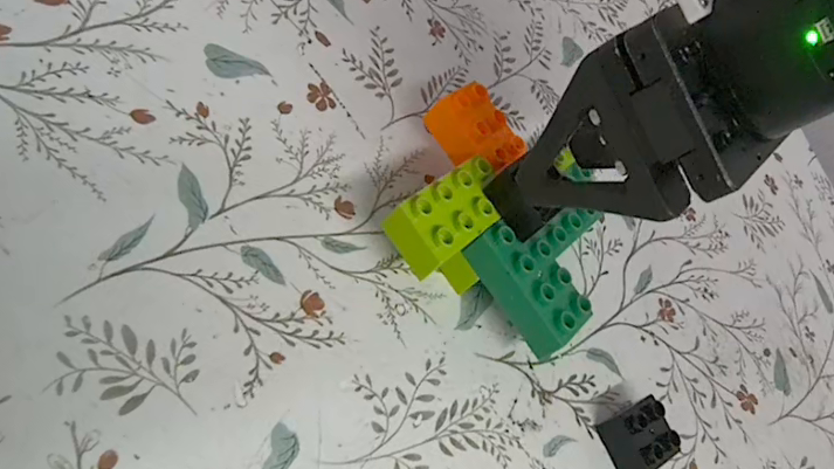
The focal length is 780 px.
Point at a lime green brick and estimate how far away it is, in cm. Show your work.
Location: (449, 214)
Opposite edges: (399, 251), (483, 189)
Apparent span = √((483 − 399)² + (251 − 189)²) = 104 px
Real span ≈ 5.1 cm
Depth = focal length × real span ÷ apparent span = 780 × 5.1 ÷ 104 = 38.2 cm
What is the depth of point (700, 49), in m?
0.289
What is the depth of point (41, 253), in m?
0.291
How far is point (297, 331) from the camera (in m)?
0.336
